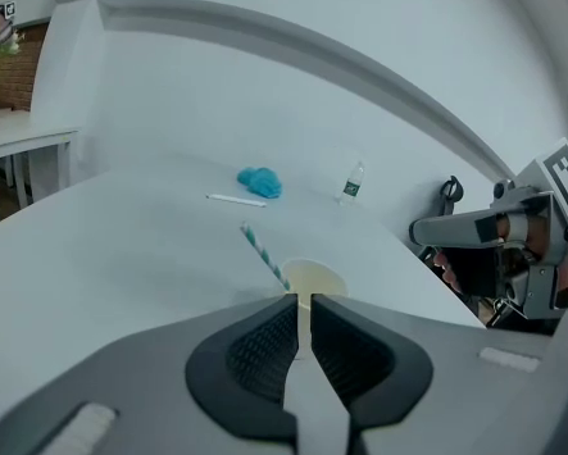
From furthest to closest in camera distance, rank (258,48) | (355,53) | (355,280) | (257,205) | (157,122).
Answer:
1. (157,122)
2. (258,48)
3. (355,53)
4. (257,205)
5. (355,280)

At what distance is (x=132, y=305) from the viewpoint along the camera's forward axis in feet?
0.648

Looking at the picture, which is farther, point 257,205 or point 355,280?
point 257,205

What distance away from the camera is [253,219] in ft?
1.590

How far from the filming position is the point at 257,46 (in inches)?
28.64

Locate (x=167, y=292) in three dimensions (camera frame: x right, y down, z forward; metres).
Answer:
(-0.153, 0.088, 0.234)

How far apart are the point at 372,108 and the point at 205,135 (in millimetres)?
930

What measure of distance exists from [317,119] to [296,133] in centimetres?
13.5

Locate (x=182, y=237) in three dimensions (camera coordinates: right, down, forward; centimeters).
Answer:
(-18.4, 2.1, 33.5)

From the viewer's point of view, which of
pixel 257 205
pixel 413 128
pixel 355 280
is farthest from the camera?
pixel 413 128

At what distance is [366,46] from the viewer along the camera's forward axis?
62.7 cm

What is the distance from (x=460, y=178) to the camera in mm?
1123

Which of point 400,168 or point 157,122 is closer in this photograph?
point 157,122

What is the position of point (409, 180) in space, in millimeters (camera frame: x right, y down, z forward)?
(834, -304, 1105)

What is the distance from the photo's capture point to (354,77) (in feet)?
2.669

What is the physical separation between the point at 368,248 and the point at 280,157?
2.279 feet

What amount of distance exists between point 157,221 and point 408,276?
0.601 m

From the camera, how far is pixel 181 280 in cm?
26.1

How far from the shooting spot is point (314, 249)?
1.474ft

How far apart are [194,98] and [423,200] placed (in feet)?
5.241

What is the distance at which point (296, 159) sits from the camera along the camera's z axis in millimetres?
1011

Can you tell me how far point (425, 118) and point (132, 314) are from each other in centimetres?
150.4

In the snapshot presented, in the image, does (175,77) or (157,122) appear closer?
(175,77)
